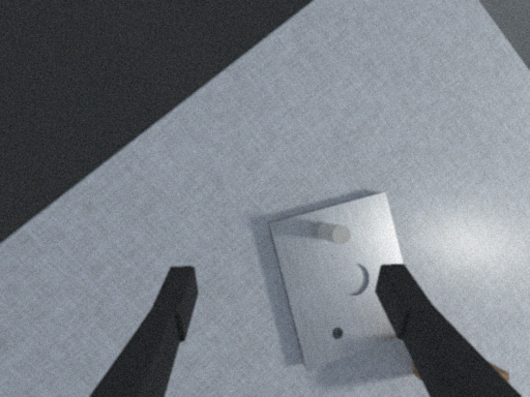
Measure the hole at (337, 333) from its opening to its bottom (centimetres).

approx. 0.9 centimeters

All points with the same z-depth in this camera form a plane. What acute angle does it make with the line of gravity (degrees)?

approx. 80°

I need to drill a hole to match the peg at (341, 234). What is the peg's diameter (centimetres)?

approx. 1.7 centimeters

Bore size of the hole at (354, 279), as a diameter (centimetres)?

approx. 3.3 centimeters

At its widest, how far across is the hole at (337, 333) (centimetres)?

approx. 1.2 centimeters

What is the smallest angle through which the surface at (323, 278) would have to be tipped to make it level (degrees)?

approx. 0°

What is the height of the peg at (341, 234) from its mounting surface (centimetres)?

approx. 3.7 centimeters

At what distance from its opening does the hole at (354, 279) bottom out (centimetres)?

approx. 0.4 centimeters

